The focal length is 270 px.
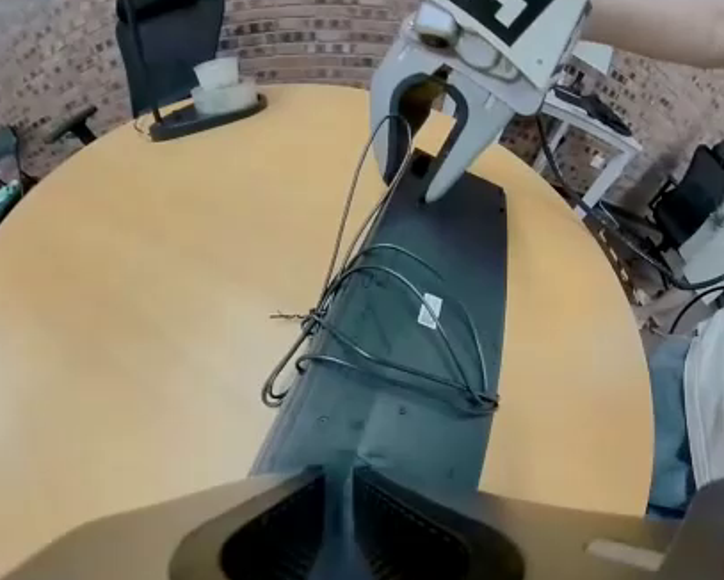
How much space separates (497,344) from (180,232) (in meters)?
0.311

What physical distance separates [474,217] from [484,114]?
0.108 m

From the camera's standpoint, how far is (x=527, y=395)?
18.3 cm

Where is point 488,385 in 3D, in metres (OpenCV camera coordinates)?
(0.086, 0.061, 0.166)

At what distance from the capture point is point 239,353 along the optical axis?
180mm

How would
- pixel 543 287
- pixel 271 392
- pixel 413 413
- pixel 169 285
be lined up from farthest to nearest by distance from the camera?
1. pixel 543 287
2. pixel 169 285
3. pixel 271 392
4. pixel 413 413

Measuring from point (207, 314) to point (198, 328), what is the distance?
14 millimetres

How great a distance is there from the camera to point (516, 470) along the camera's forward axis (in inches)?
5.90

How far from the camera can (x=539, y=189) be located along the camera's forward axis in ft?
1.237

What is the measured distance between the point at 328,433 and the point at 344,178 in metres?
0.282

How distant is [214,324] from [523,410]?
0.249m

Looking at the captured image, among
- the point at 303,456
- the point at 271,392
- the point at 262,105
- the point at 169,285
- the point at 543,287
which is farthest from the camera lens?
the point at 262,105

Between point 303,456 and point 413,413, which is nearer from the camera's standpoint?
point 303,456

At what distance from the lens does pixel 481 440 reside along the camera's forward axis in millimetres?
145

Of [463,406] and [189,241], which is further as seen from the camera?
[189,241]

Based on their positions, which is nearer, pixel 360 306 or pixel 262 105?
pixel 360 306

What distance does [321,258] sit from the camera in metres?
0.239

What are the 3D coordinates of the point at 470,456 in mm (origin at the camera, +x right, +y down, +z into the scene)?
(68, 97, 137)

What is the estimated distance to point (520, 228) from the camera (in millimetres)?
303

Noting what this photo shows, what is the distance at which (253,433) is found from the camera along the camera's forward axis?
0.149 metres

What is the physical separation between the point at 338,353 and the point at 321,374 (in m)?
0.023

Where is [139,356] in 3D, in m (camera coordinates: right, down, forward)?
(-0.177, 0.047, 0.168)

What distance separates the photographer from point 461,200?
0.276 meters
